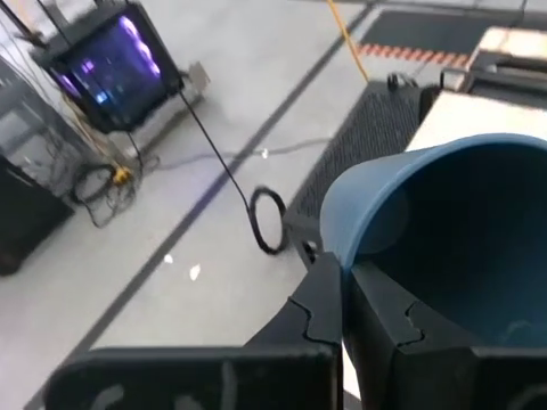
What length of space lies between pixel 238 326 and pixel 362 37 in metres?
2.136

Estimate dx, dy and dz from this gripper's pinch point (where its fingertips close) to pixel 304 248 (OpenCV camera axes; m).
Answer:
(0.070, 0.104, 0.931)

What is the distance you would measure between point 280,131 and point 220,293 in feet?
3.329

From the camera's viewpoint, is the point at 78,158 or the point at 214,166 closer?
the point at 214,166

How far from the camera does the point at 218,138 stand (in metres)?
2.270

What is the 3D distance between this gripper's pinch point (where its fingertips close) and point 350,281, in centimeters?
2.0

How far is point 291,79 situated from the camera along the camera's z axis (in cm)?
245.0

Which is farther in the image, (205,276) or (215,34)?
(215,34)

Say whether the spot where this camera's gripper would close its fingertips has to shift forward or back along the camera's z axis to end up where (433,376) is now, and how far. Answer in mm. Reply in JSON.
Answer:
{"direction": "back", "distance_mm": 64}

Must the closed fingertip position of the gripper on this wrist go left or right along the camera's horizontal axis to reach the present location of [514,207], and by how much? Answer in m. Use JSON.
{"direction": "right", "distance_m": 0.072}

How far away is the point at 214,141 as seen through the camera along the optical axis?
2252mm

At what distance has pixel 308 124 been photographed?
2.085 metres

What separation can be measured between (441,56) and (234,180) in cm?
147.9

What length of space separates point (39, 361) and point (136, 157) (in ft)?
3.770

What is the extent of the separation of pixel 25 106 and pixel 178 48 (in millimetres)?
1396

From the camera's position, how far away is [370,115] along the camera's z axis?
1095mm

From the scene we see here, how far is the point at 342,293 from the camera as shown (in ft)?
0.273

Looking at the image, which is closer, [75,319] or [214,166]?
[75,319]

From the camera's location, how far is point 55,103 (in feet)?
7.344

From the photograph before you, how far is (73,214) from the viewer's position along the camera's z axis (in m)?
2.080

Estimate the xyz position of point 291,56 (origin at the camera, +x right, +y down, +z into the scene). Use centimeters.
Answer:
(13.0, -105.2, 261.7)

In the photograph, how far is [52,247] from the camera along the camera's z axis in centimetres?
197.4

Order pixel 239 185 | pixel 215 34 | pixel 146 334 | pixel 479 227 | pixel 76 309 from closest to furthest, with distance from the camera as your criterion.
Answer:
pixel 479 227, pixel 146 334, pixel 76 309, pixel 239 185, pixel 215 34

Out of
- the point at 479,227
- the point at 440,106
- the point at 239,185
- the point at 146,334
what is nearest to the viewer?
the point at 479,227

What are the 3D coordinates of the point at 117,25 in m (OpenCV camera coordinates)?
(-0.832, -0.967, 2.069)

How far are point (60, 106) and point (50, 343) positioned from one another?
1.341 metres

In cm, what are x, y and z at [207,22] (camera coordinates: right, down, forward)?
(-56.6, -160.1, 329.7)
